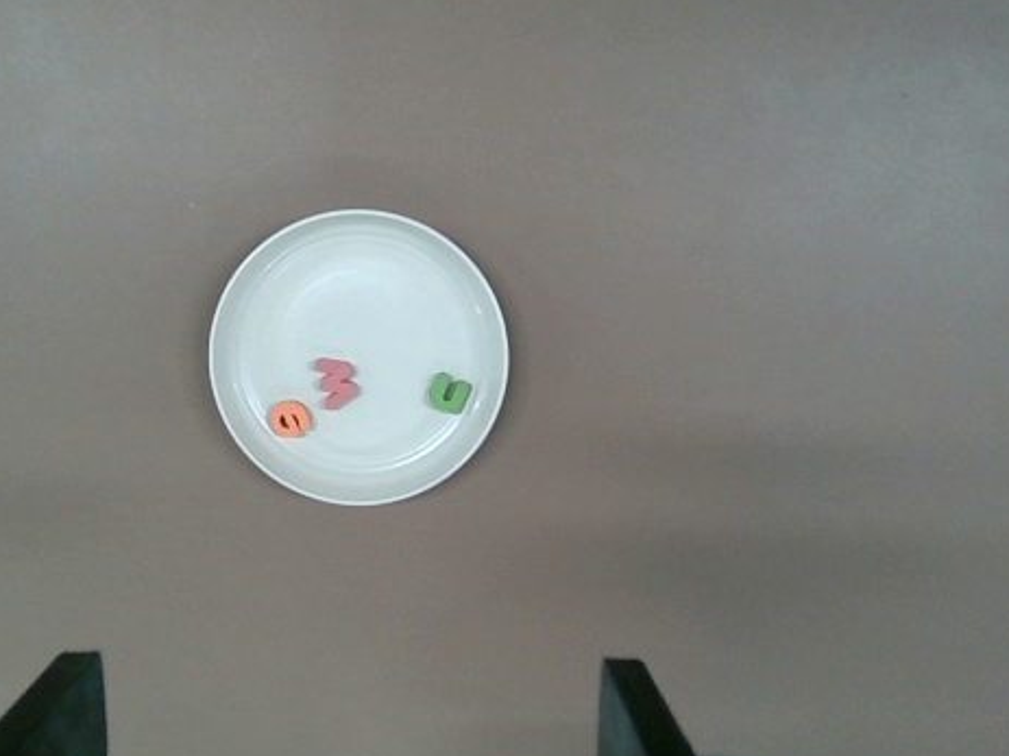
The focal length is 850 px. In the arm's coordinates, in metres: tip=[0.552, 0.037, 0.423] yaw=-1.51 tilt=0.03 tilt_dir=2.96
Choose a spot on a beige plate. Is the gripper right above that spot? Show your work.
Beige plate: at (358, 279)
Where the gripper would land: (397, 369)
Gap right in the image: about -0.025 m
Gap up in the image: about 0.062 m
Image right, in the arm's axes = (cos(yaw), sin(yaw)) = (cos(-1.51), sin(-1.51)) = (0.061, -0.998)
Image up, in the arm's axes = (-sin(yaw), cos(yaw)) = (0.998, 0.061)
Move = gap right * image right + gap up * image up = -0.025 * (0.061, -0.998) + 0.062 * (0.998, 0.061) = (0.060, 0.029) m
Target = tip + move = (0.552, 0.037) + (0.060, 0.029) = (0.612, 0.066) m
Distance to move = sqrt(0.060^2 + 0.029^2) = 0.067 m
Lined up (within 0.02 m)? 0.067 >= 0.02, so no
